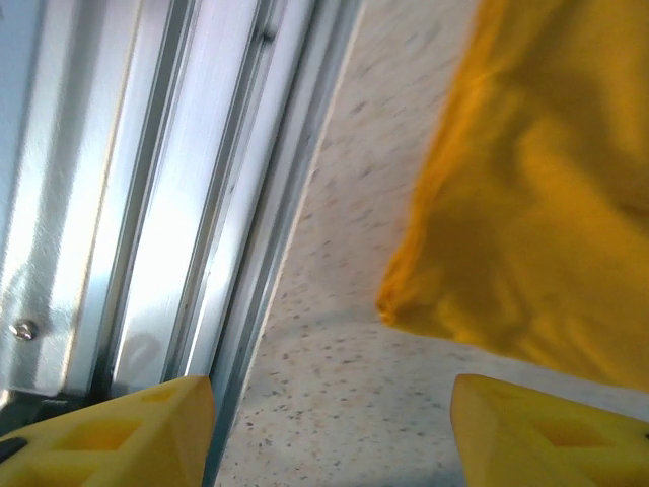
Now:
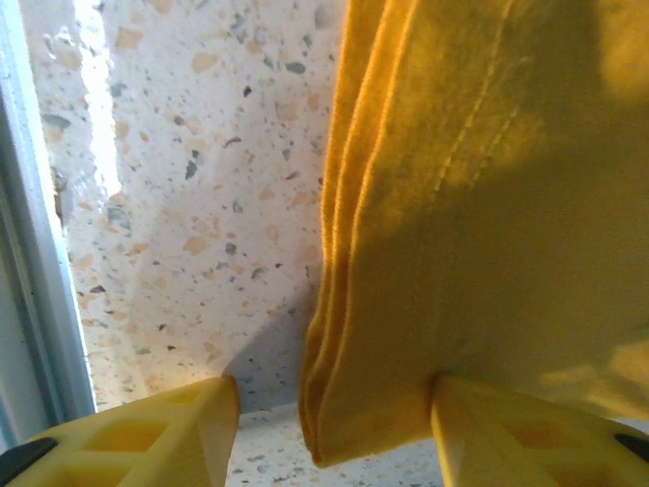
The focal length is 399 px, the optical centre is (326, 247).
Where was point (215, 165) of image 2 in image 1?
[375, 174]
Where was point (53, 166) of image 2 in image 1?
[318, 160]
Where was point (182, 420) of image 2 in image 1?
on the gripper
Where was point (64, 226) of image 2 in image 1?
[310, 184]
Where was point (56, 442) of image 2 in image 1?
on the gripper
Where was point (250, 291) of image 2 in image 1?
[370, 233]
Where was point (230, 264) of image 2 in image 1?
[366, 218]
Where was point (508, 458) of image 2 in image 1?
on the gripper
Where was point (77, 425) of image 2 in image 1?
on the gripper
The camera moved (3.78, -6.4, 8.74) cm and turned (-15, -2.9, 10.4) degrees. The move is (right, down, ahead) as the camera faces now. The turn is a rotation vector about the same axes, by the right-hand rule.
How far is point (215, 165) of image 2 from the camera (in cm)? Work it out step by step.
Same point in image 1: (375, 174)
Lens distortion: small
Without the rotation = (375, 174) rotated by (15, 2.9, -10.4) degrees = (376, 47)
Parallax in x = 376 - 215 = 161 px
Pixels from centre = 376 - 326 = 50 px
Depth = (focal length · move right - pixels from centre · move ahead) / parallax = (399 · 3.78 - 50 · 8.74) / 161 = (1508.22 - 437) / 161 = 1071.22 / 161 = 6.7 cm
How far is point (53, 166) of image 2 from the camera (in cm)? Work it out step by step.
Same point in image 1: (318, 160)
Lens distortion: small
Without the rotation = (318, 160) rotated by (15, 2.9, -10.4) degrees = (311, 43)
Parallax in x = 311 - 53 = 258 px
Pixels from centre = 311 - 326 = -15 px
Depth = (focal length · move right - pixels from centre · move ahead) / parallax = (399 · 3.78 - (-15) · 8.74) / 258 = (1508.22 - (-131.1)) / 258 = 1639.32 / 258 = 6.4 cm
